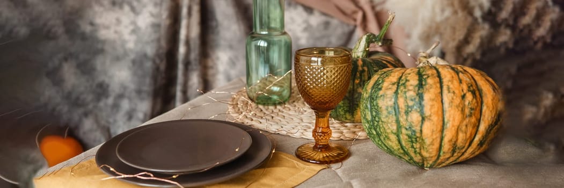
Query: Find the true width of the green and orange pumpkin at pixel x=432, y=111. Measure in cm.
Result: 19.2
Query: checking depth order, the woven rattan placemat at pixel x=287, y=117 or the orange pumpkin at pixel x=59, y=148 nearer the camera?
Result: woven rattan placemat
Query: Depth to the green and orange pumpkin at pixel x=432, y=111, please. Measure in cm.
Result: 94.1
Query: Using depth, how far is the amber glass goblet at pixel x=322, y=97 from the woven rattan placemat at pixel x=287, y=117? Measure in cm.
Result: 23.3
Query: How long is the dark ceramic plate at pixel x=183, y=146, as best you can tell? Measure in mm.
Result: 192
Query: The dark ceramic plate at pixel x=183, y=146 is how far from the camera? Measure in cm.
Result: 99.6
